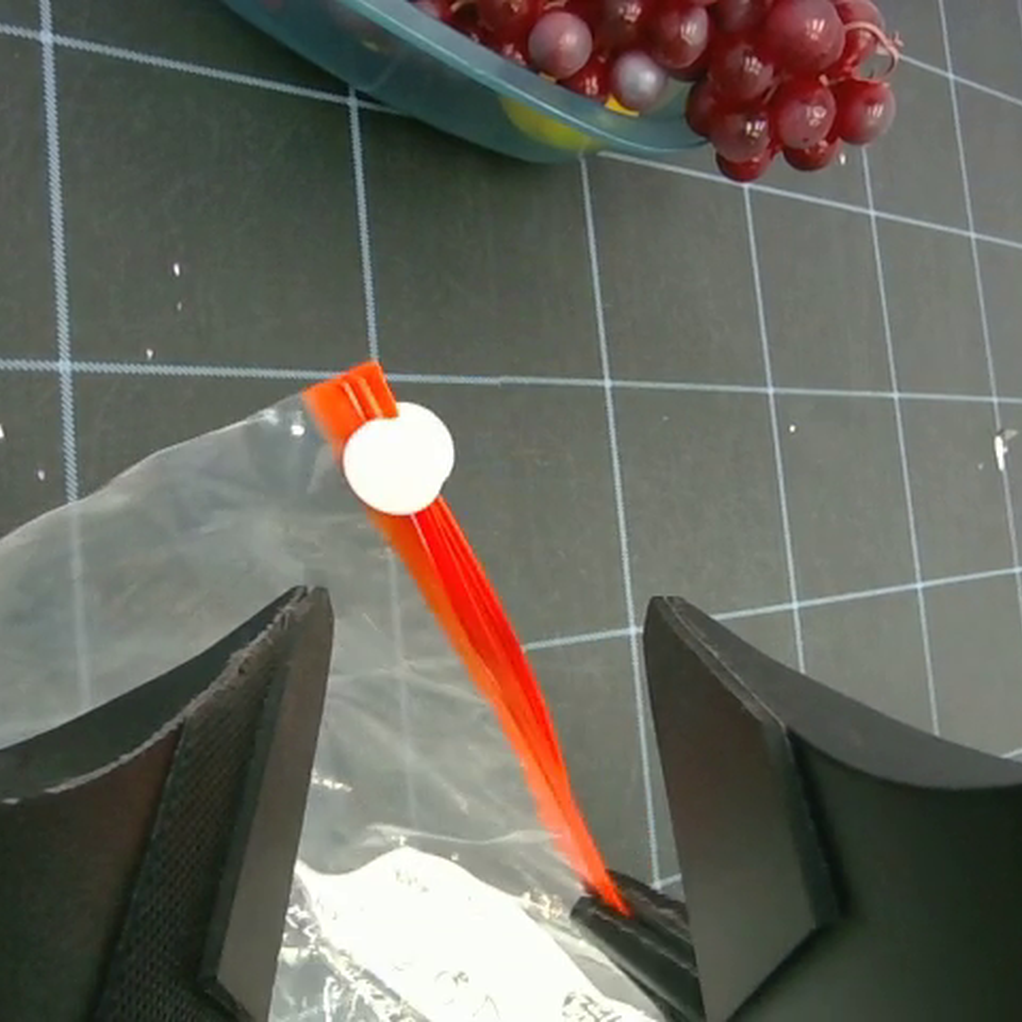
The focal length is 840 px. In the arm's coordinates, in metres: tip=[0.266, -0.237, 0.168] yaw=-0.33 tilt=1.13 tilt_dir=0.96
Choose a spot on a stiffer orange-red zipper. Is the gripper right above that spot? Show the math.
Stiffer orange-red zipper: at (463, 605)
Where the gripper would land: (256, 641)
Offset right in the picture ≈ 0.005 m
Offset up in the picture ≈ 0.003 m
Picture right, in the arm's axes = (cos(yaw), sin(yaw)) = (cos(-0.33), sin(-0.33)) = (0.946, -0.324)
Picture up, in the arm's axes = (-sin(yaw), cos(yaw)) = (0.324, 0.946)
Move = offset right × picture right + offset up × picture up = 0.005 × (0.946, -0.324) + 0.003 × (0.324, 0.946) = (0.006, 0.001) m
Target = tip + move = (0.266, -0.237) + (0.006, 0.001) = (0.272, -0.236) m
Distance to move = √(0.006² + 0.001²) = 0.006 m
Lined up (within 0.02 m)? 0.006 < 0.02, so yes
